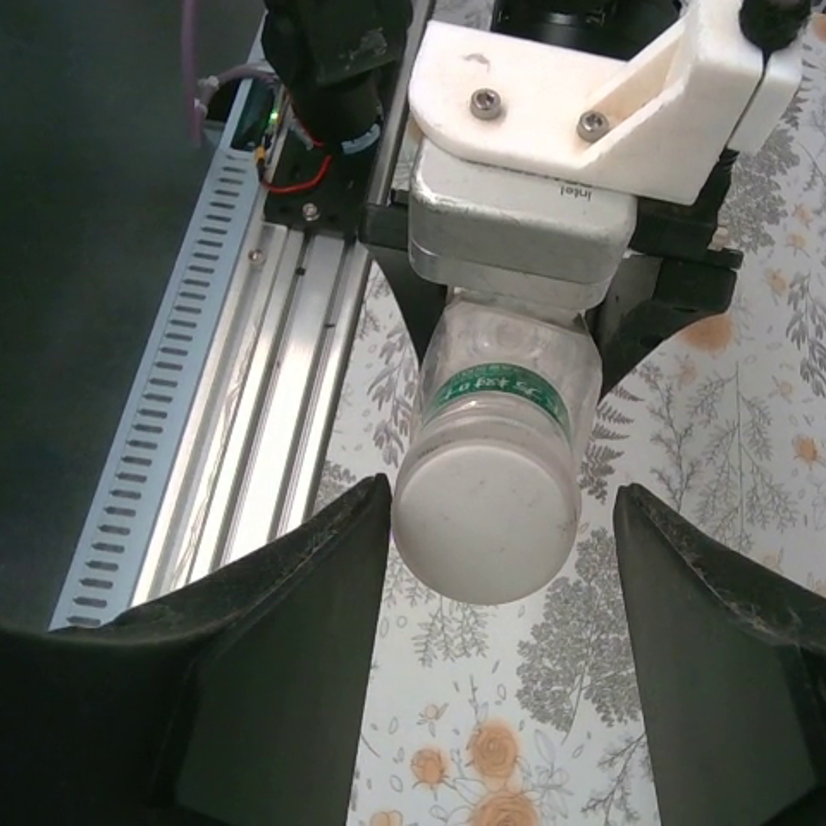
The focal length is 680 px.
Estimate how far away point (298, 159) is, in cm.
50.8
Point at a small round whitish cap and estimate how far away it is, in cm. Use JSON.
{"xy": [484, 511], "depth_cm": 13.9}
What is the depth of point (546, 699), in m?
0.414
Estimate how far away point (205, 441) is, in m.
0.441
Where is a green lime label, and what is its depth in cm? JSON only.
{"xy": [511, 379], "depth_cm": 18.3}
